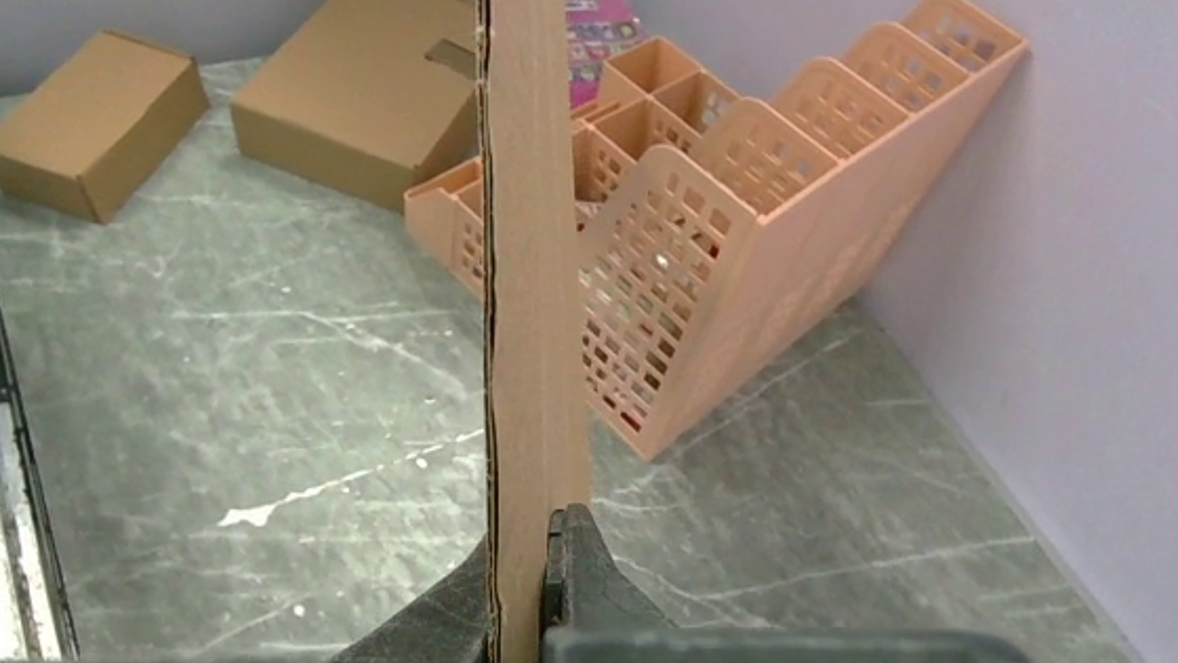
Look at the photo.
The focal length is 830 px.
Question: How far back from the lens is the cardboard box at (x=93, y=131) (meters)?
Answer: Approximately 0.701 m.

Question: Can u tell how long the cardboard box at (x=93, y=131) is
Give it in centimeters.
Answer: Around 19.4 cm, longest side.

